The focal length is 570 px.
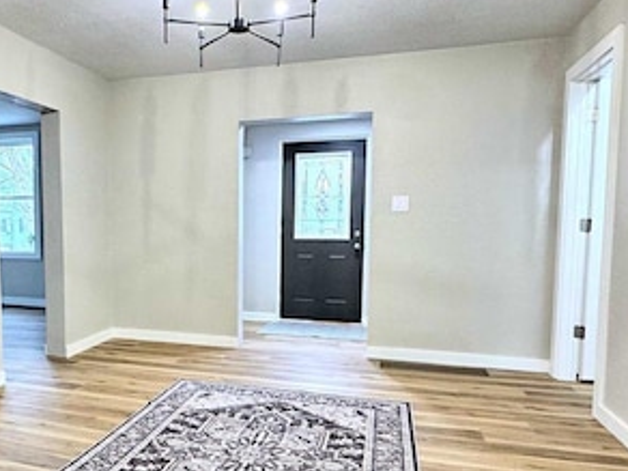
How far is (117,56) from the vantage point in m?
4.51

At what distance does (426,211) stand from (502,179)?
570mm

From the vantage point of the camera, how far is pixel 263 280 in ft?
22.2

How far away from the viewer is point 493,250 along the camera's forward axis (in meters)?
4.81

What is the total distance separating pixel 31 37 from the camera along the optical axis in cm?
391

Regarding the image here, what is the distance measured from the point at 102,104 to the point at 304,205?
8.55 ft

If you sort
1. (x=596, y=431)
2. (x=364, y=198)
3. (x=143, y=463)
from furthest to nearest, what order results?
(x=364, y=198), (x=596, y=431), (x=143, y=463)

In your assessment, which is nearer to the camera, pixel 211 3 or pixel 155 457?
pixel 155 457

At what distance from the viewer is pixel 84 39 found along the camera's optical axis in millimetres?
4047

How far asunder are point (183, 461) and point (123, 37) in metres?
3.03

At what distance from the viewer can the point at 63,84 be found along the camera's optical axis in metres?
4.39

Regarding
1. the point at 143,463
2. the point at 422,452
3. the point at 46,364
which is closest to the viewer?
the point at 143,463

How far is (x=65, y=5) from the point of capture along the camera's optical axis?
3392 millimetres

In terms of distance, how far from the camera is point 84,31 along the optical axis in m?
3.87

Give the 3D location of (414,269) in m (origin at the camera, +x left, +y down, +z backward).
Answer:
(-0.74, 0.29, -4.89)

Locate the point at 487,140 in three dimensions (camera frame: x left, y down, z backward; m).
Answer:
(-1.23, -0.70, -4.80)

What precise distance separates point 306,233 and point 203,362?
8.61 feet

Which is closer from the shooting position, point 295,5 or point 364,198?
point 295,5

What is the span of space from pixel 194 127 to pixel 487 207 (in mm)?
2492

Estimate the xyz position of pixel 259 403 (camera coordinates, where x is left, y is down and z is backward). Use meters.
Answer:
(0.36, 1.04, -3.48)

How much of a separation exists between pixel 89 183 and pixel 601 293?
3.83m

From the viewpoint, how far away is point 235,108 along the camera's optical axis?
5.07 metres
